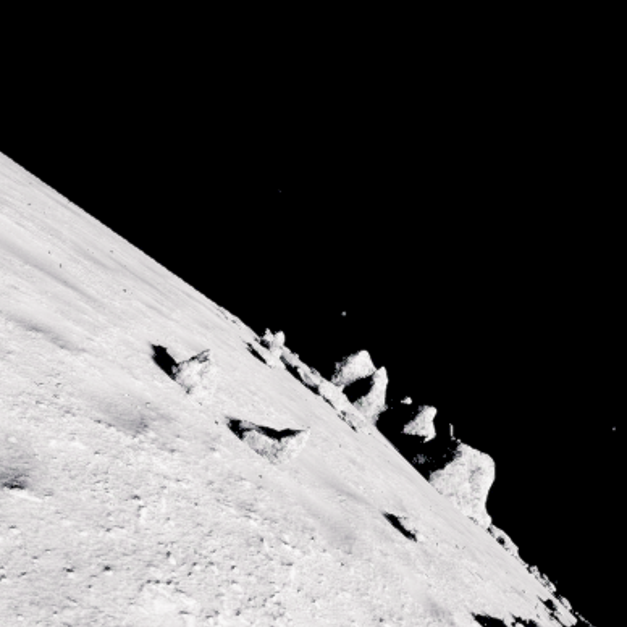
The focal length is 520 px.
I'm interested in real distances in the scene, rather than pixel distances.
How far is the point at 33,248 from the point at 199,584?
17.6 ft

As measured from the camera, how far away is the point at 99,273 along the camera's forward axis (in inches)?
317

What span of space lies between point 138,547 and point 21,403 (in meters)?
1.12

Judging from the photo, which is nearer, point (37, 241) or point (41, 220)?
point (37, 241)

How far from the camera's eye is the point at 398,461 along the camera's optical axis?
16.4 metres

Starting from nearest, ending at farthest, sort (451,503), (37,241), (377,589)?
(377,589), (37,241), (451,503)

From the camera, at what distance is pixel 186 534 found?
9.25 feet

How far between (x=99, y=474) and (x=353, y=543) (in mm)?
2692

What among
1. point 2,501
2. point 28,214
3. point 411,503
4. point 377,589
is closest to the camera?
point 2,501

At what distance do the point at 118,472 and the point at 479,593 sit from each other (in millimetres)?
5643

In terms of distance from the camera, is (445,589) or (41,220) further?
(41,220)

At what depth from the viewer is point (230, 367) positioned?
8746 millimetres

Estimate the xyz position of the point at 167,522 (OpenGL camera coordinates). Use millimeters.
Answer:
(-780, -1148, -2799)

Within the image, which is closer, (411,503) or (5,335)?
(5,335)

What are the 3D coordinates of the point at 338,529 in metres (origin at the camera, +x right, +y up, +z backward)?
(0.25, -2.08, -4.74)

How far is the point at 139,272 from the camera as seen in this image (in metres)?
11.1

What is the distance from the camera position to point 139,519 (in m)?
2.65

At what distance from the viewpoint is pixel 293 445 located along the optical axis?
17.2 feet

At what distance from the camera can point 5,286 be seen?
466 centimetres

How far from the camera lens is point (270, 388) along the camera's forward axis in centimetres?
976

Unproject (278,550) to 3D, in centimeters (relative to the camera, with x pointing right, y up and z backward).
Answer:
(-23, -163, -341)

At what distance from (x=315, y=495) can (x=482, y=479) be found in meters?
16.5

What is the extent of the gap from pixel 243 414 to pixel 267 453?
1.21 m
